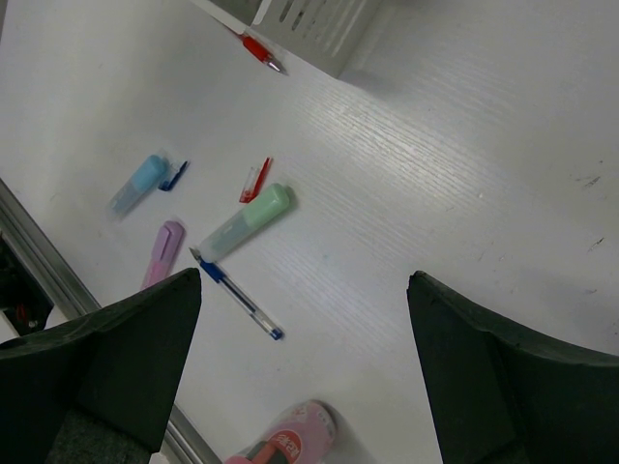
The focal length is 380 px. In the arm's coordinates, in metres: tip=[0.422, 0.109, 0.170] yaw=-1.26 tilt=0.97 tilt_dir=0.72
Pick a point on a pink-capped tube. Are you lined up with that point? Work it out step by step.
Pink-capped tube: pixel (290, 440)
Where the gripper would land if it went straight down: (414, 252)
Offset right in the picture ≈ -0.076 m
Offset up in the picture ≈ -0.137 m
Picture right, in the arm's axes = (cos(yaw), sin(yaw)) = (cos(-1.26), sin(-1.26)) = (0.306, -0.952)
Picture up, in the arm's axes = (-sin(yaw), cos(yaw)) = (0.952, 0.306)
Move = offset right × picture right + offset up × picture up = -0.076 × (0.306, -0.952) + (-0.137) × (0.952, 0.306) = (-0.154, 0.030) m
Target = tip + move = (0.422, 0.109) + (-0.154, 0.030) = (0.268, 0.139) m
Length of the move = √((-0.154)² + 0.030²) = 0.157 m
Lined up (within 0.02 m)? 0.157 ≥ 0.02, so no
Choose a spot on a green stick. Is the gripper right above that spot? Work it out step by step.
Green stick: pixel (247, 221)
Where the gripper would land if it went straight down: (414, 252)
Offset right in the picture ≈ -0.147 m
Offset up in the picture ≈ 0.022 m
Picture right, in the arm's axes = (cos(yaw), sin(yaw)) = (cos(-1.26), sin(-1.26)) = (0.306, -0.952)
Picture up, in the arm's axes = (-sin(yaw), cos(yaw)) = (0.952, 0.306)
Move = offset right × picture right + offset up × picture up = -0.147 × (0.306, -0.952) + 0.022 × (0.952, 0.306) = (-0.024, 0.147) m
Target = tip + move = (0.422, 0.109) + (-0.024, 0.147) = (0.398, 0.256) m
Length of the move = √((-0.024)² + 0.147²) = 0.149 m
Lined up (within 0.02 m)? 0.149 ≥ 0.02, so no
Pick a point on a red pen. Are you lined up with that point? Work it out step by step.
Red pen: pixel (259, 51)
Where the gripper would land if it went straight down: (414, 252)
Offset right in the picture ≈ -0.137 m
Offset up in the picture ≈ 0.173 m
Picture right, in the arm's axes = (cos(yaw), sin(yaw)) = (cos(-1.26), sin(-1.26)) = (0.306, -0.952)
Picture up, in the arm's axes = (-sin(yaw), cos(yaw)) = (0.952, 0.306)
Move = offset right × picture right + offset up × picture up = -0.137 × (0.306, -0.952) + 0.173 × (0.952, 0.306) = (0.123, 0.183) m
Target = tip + move = (0.422, 0.109) + (0.123, 0.183) = (0.545, 0.292) m
Length of the move = √(0.123² + 0.183²) = 0.220 m
Lined up (within 0.02 m)? 0.220 ≥ 0.02, so no
